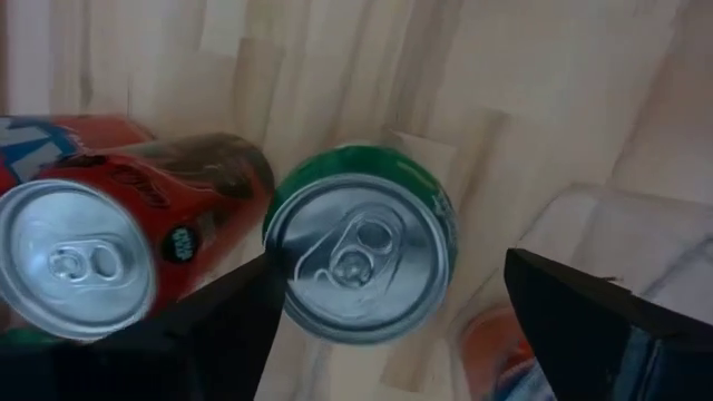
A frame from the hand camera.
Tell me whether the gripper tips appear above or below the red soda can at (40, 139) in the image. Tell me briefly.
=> In the image, the gripper tips are below the red soda can at (40, 139).
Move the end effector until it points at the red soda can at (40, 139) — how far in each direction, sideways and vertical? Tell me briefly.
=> Just 14.4 centimeters to the left and 3.0 centimeters up.
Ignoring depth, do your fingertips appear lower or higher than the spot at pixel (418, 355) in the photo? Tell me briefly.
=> In the photo, the fingertips appear higher than the spot at pixel (418, 355).
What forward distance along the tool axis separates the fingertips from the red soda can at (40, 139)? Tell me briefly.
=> 5.3 centimeters ahead.
